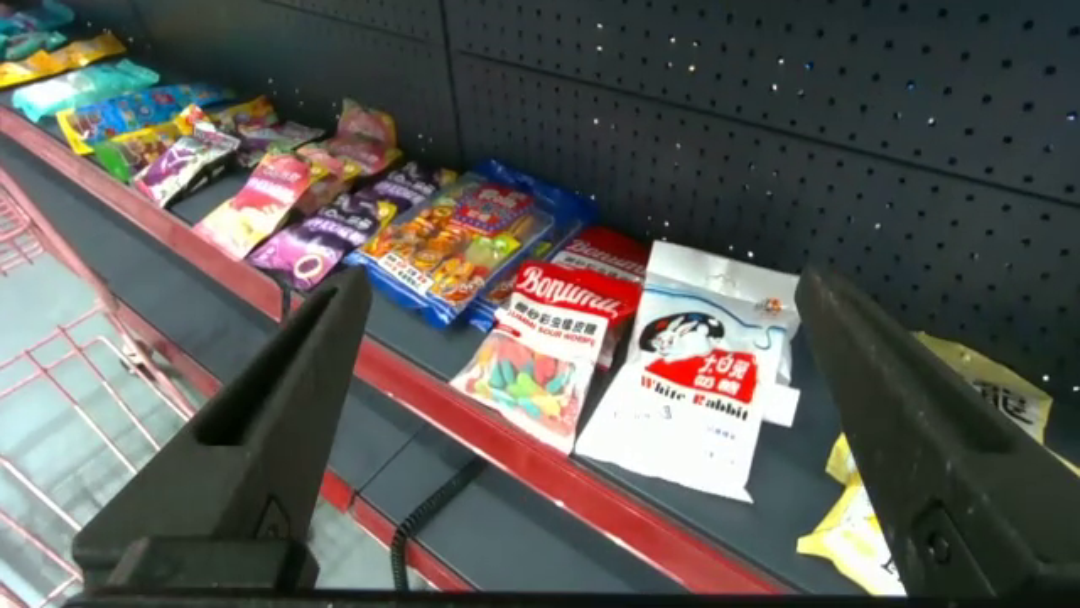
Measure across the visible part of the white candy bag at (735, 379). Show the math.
True size ≈ 14.4 cm
Endpoints: (630, 347), (797, 399)
Size in pixels = √((797 − 630)² + (399 − 347)²) = 175 px
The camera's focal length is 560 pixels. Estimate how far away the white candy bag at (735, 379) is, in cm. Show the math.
Depth = focal length × true size / size in pixels = 560 × 14.4 / 175 = 46.1 cm
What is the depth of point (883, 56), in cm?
43.0
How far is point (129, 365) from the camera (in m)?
1.129
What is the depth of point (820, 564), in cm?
39.4
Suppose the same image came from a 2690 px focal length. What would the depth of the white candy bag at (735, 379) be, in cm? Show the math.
Depth = focal length × true size / size in pixels = 2690 × 14.4 / 175 = 221.3 cm
